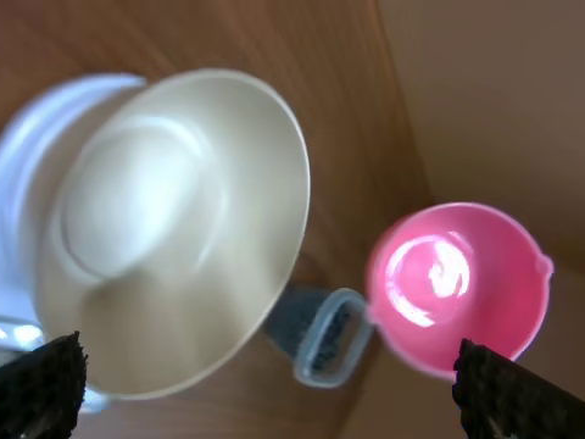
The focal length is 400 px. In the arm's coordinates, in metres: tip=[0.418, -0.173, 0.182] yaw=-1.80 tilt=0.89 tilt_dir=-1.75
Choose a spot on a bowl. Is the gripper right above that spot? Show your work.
Bowl: pixel (168, 232)
Where the gripper would land: (16, 203)
Gap right in the image ≈ 0.081 m
Gap up in the image ≈ -0.044 m
Image right, in the arm's axes = (cos(yaw), sin(yaw)) = (cos(-1.80), sin(-1.80)) = (-0.227, -0.974)
Image up, in the arm's axes = (-sin(yaw), cos(yaw)) = (0.974, -0.227)
Move = gap right × image right + gap up × image up = 0.081 × (-0.227, -0.974) + (-0.044) × (0.974, -0.227) = (-0.061, -0.069) m
New position = tip + move = (0.418, -0.173) + (-0.061, -0.069) = (0.357, -0.242) m
Distance to move = √((-0.061)² + (-0.069)²) = 0.092 m
Lined up (within 0.02 m)? 0.092 ≥ 0.02, so no
